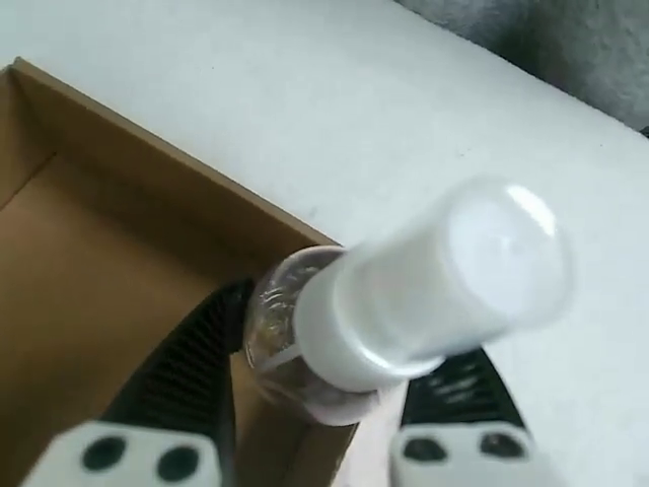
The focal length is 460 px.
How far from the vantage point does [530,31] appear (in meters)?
0.26

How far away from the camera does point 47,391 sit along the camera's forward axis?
16.4cm

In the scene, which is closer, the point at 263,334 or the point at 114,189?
the point at 263,334

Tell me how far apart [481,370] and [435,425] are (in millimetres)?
18

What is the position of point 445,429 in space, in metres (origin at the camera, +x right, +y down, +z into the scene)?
(0.019, 0.032, 0.080)

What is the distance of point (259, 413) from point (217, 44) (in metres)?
0.18

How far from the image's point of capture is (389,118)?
244 millimetres

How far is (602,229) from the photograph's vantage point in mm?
245

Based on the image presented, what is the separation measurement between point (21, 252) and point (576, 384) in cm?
24.2

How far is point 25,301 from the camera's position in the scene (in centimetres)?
17.3

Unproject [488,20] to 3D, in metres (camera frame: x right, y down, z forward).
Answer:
(0.087, -0.126, 0.259)

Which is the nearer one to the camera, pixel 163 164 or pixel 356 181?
pixel 163 164

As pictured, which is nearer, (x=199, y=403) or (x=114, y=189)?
(x=199, y=403)

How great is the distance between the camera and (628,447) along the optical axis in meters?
0.20

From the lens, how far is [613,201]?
25.4 centimetres

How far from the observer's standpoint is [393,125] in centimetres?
24.3

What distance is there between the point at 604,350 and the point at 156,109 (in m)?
0.24
